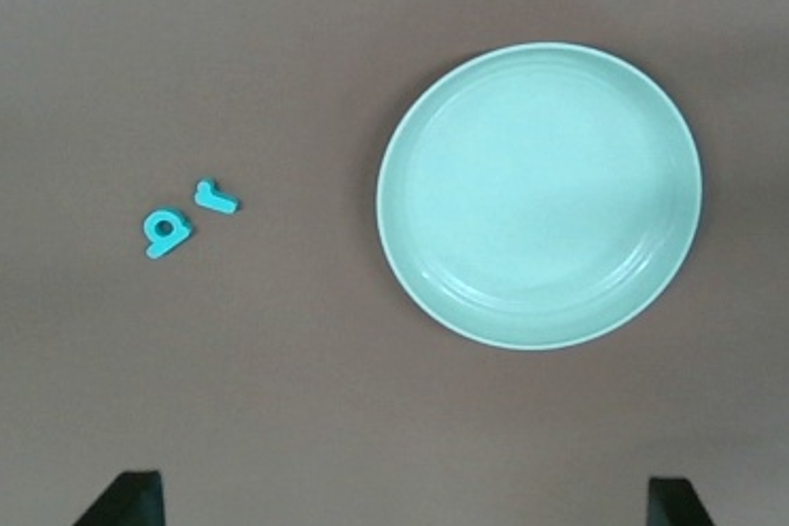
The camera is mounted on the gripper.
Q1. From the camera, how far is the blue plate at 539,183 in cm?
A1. 51.8

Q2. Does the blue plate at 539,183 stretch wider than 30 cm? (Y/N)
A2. N

